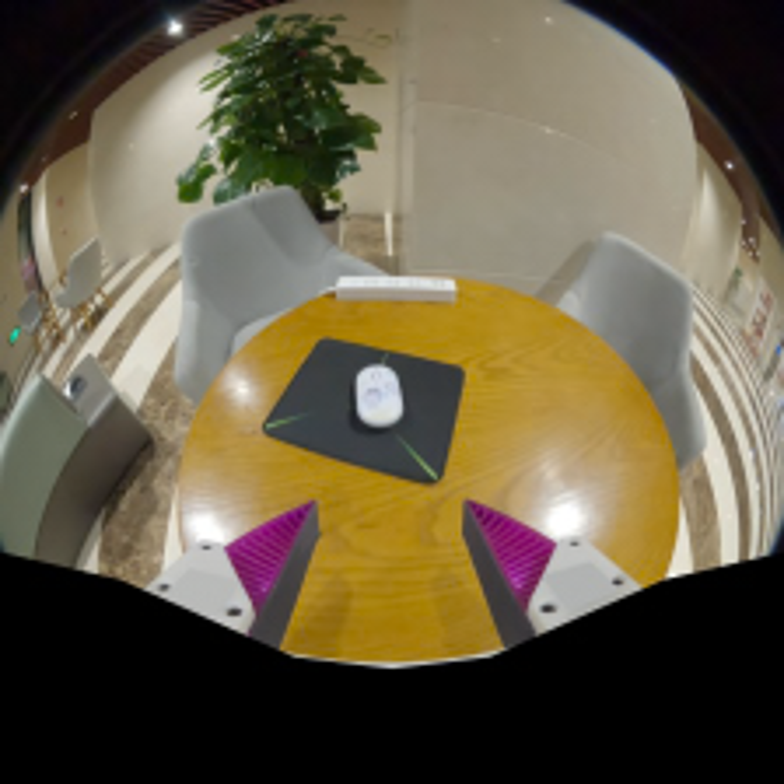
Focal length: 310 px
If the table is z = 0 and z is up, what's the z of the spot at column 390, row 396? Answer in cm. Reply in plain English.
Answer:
The spot at column 390, row 396 is 2.4 cm above the table.
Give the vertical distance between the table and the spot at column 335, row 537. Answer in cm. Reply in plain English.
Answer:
The spot at column 335, row 537 is 0.0 cm above the table.
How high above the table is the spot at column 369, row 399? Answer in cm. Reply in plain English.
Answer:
Measured up from the table, the spot at column 369, row 399 is at 2.2 cm.
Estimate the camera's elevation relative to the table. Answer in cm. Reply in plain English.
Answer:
The lens's height over the table is 33.6 cm.
